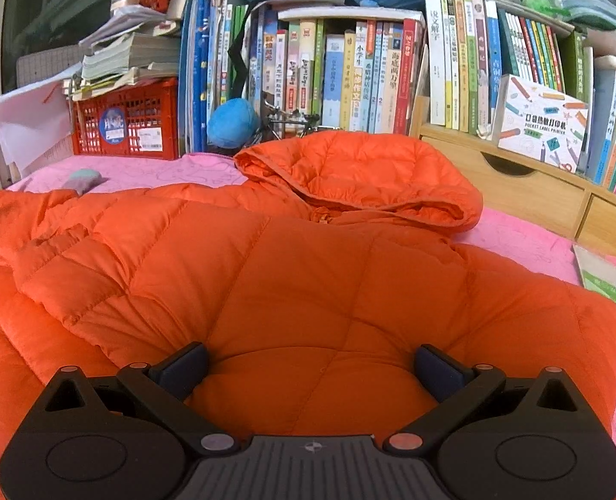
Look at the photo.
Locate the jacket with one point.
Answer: (x=306, y=286)
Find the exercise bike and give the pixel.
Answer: Exercise bike not found
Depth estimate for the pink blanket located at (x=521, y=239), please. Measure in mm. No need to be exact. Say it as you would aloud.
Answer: Three hundred thirteen millimetres
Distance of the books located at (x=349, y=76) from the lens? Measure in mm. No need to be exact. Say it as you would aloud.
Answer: Four hundred three millimetres
